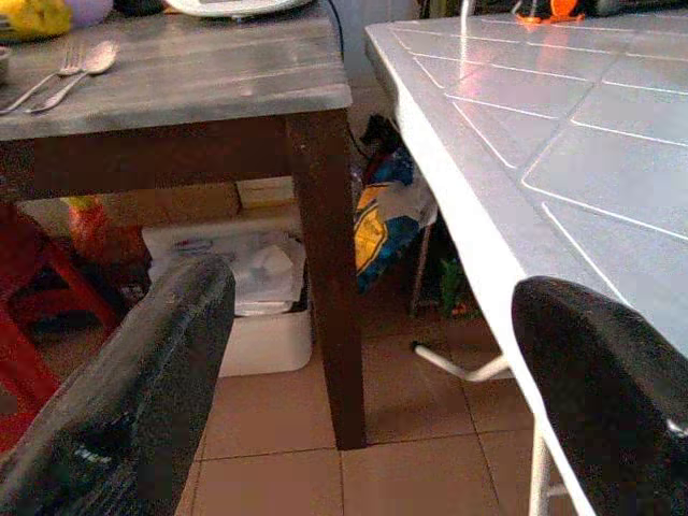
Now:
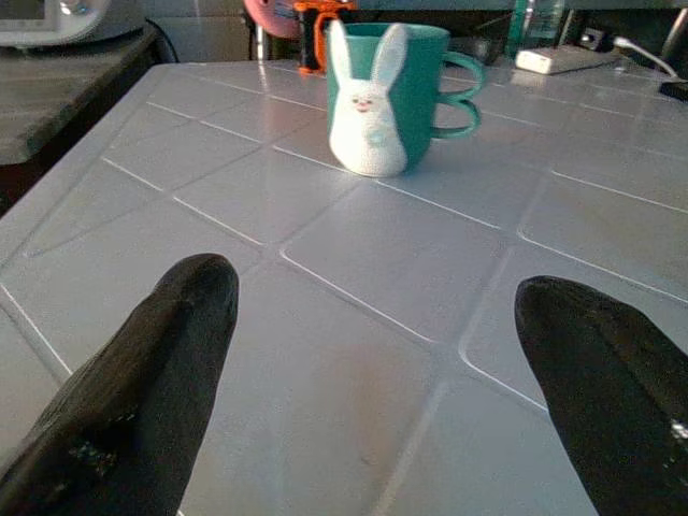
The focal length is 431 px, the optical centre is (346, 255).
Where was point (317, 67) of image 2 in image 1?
[549, 16]
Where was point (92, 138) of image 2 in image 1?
[411, 83]
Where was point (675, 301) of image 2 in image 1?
out of view
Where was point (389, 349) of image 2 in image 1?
out of view
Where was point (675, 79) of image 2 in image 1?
out of view
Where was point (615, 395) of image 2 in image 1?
on the gripper
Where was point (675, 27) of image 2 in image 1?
out of view
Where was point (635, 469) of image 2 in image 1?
on the gripper
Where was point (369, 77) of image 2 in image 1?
out of view
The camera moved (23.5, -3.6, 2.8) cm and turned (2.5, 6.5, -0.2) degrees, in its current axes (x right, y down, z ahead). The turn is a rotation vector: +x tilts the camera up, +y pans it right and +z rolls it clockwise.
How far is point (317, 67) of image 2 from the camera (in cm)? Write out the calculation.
In image 1: (549, 16)
Lens distortion: small
Without the rotation = (549, 16) rotated by (-2.5, -6.5, 0.2) degrees = (489, 50)
Disparity in x = 489 - 317 = 172 px
Pixels from centre = 489 - 346 = 143 px
Depth = (focal length * move right - pixels from centre * move ahead) / disparity = (431 * 23.5 - 143 * 2.8) / 172 = (10128.5 - 400.4) / 172 = 9728.1 / 172 = 56.6 cm
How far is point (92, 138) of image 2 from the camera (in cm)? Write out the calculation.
In image 1: (411, 83)
Lens distortion: small
Without the rotation = (411, 83) rotated by (-2.5, -6.5, 0.2) degrees = (362, 106)
Disparity in x = 362 - 92 = 270 px
Pixels from centre = 362 - 346 = 16 px
Depth = (focal length * move right - pixels from centre * move ahead) / disparity = (431 * 23.5 - 16 * 2.8) / 270 = (10128.5 - 44.8) / 270 = 10083.7 / 270 = 37.3 cm
